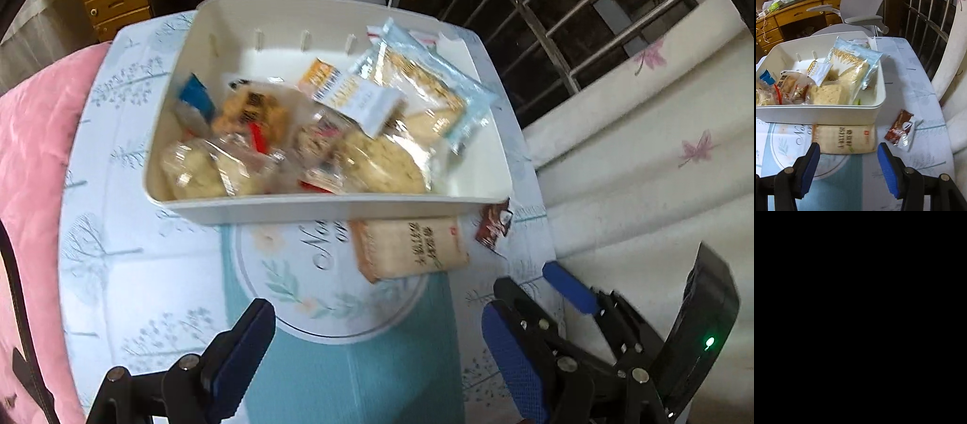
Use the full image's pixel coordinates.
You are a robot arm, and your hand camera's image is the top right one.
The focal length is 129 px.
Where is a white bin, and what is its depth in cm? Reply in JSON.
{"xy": [814, 111], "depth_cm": 20.9}
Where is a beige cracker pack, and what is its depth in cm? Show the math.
Position in the image: (846, 139)
Edges: (812, 139), (876, 139)
Size in the image = 876 - 812 = 64 px
Actual size ≈ 12.7 cm
Distance from the camera = focal length · actual size / size in the image = 129 · 12.7 / 64 = 25.6 cm
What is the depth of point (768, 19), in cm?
84.4
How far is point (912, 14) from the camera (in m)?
0.551
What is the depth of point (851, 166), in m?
0.226
